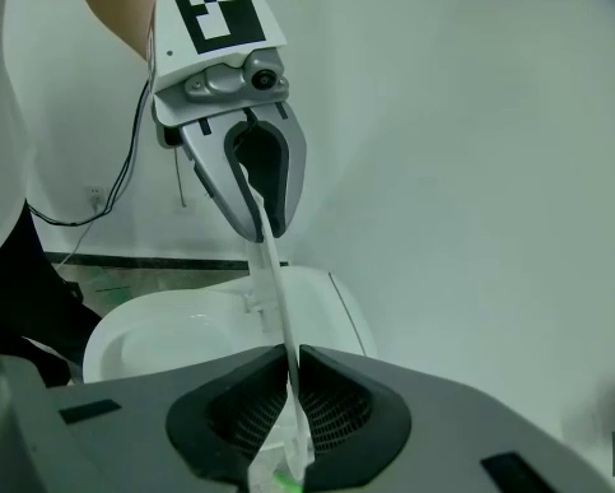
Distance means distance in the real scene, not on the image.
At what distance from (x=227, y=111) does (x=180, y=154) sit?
1.766 feet

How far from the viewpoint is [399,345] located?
0.55m

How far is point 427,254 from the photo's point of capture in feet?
1.68

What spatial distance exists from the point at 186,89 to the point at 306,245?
92.4 centimetres

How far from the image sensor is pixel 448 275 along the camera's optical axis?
0.46 meters

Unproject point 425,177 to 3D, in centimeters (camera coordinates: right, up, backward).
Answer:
(35.6, 20.8, -51.6)

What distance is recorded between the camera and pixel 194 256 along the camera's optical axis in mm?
857

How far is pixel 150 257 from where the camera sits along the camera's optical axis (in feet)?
2.42

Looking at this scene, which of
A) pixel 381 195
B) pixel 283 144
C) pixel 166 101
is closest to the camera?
pixel 166 101

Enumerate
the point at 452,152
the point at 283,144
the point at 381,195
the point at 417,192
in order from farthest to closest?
the point at 381,195 → the point at 417,192 → the point at 452,152 → the point at 283,144

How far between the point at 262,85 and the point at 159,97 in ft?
0.24

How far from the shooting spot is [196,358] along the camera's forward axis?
35.5cm

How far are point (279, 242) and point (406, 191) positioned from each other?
0.65 metres

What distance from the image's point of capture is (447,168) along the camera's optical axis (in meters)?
0.46

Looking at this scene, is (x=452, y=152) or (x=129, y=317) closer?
(x=129, y=317)

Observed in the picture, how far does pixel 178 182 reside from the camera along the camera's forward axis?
56.0 cm

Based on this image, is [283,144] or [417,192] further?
[417,192]

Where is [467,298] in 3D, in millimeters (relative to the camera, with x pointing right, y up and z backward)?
(412, -129, -405)

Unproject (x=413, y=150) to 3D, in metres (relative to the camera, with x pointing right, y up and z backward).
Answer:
(0.341, 0.308, -0.546)

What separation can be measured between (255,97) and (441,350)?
0.66 metres

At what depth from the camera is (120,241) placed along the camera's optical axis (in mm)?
609

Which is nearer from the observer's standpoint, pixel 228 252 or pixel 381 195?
pixel 381 195

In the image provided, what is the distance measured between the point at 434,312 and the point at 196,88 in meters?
0.65
